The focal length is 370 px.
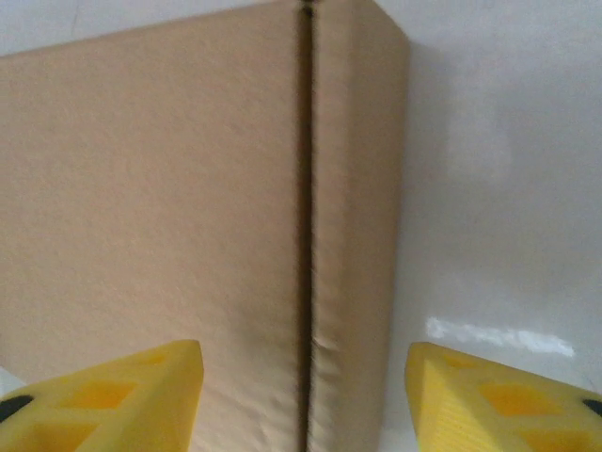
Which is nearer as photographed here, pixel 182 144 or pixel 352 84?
pixel 352 84

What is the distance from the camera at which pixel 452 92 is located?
0.105 meters

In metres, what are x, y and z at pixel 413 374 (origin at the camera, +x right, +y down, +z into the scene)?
(0.027, 0.035, 0.088)

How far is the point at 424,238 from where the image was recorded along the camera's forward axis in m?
0.120

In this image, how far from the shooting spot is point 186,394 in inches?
3.27

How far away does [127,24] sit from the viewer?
0.166 m

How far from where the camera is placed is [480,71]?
0.100 metres

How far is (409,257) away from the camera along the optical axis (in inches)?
4.89

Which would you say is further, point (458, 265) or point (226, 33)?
point (458, 265)

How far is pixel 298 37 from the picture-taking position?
3.35 inches

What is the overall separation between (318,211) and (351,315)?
0.033 meters

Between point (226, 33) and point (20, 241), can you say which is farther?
point (20, 241)

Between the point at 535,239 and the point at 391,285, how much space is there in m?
0.046

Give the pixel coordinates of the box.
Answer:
(169, 188)

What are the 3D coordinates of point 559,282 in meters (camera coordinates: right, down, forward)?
(0.073, 0.016, 0.103)

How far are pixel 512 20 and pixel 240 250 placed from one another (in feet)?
0.317

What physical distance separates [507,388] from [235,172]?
0.083 meters

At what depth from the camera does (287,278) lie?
0.106 meters
